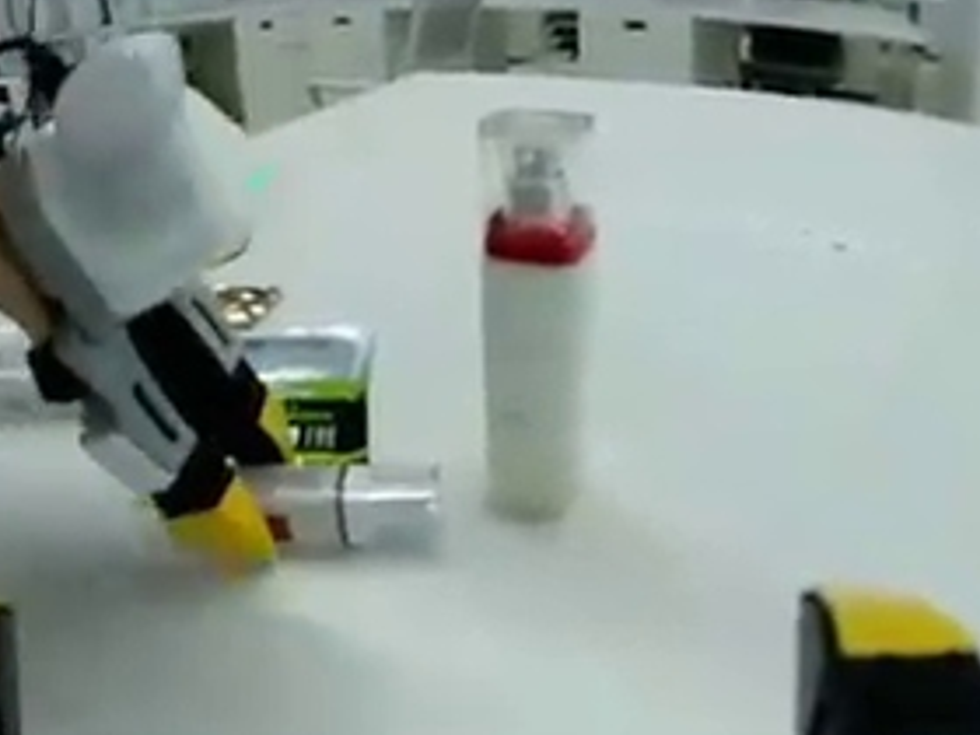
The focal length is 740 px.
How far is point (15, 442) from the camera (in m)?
0.372
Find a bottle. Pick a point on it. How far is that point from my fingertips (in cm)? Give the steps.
Where the fingertips would meet: pixel (467, 578), depth ≈ 12.8 cm
Bottle: pixel (540, 232), depth ≈ 25.2 cm
Forward = object depth - fingertip depth = 25.2 - 12.8 = 12.4 cm
Right of the fingertips ≈ 3.5 cm
Down from the fingertips ≈ -7.2 cm
Distance = √(forward² + right² + down²) = √(12.4² + 3.5² + (-7.2)²) = 14.8 cm
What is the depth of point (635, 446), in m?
0.334
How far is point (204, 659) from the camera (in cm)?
24.3
